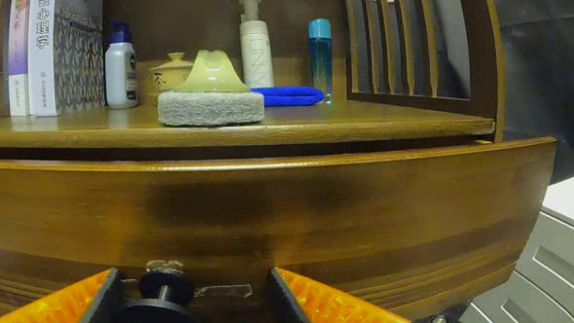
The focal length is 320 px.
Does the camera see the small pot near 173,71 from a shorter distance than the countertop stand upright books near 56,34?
no
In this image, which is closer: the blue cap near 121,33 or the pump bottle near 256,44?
the blue cap
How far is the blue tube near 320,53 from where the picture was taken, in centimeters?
45.8 cm
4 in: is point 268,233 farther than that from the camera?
yes
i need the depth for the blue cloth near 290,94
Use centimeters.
39.3 cm
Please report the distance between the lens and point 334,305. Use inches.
4.5 in
